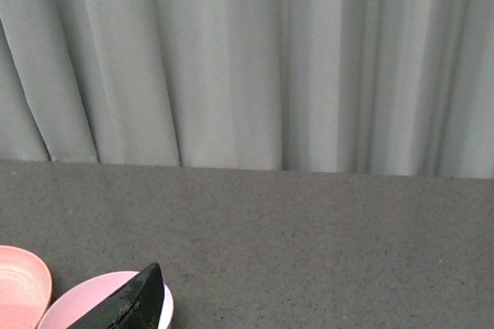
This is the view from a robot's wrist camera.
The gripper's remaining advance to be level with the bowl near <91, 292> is 24.4 cm.
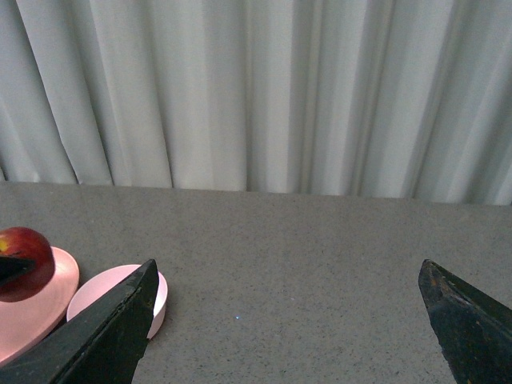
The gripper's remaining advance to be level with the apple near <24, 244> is 18.6 cm.
